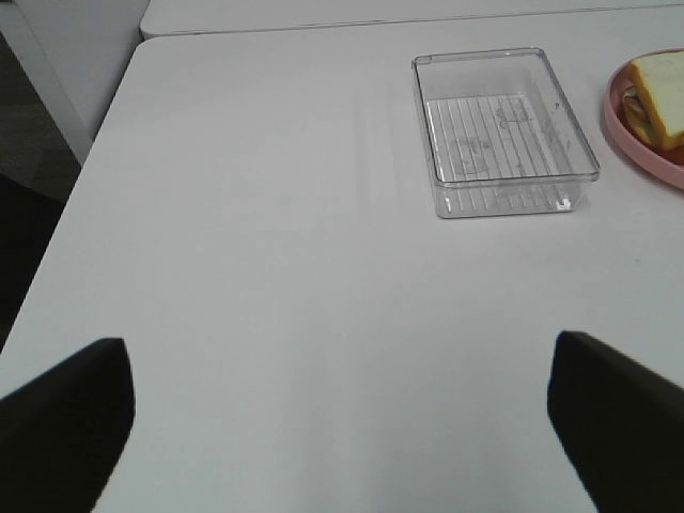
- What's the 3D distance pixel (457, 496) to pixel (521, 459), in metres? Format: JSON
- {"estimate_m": 0.048}
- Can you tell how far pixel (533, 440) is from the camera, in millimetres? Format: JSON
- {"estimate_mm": 343}
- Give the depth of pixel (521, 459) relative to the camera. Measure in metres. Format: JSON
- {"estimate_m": 0.336}
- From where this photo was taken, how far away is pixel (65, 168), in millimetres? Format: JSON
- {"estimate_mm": 1707}
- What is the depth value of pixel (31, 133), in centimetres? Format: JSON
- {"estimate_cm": 183.5}
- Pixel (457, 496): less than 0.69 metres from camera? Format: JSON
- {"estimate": true}
